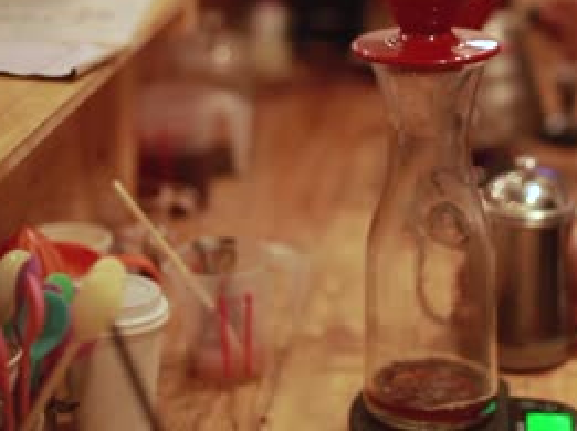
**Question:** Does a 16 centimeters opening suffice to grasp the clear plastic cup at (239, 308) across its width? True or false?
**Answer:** True.

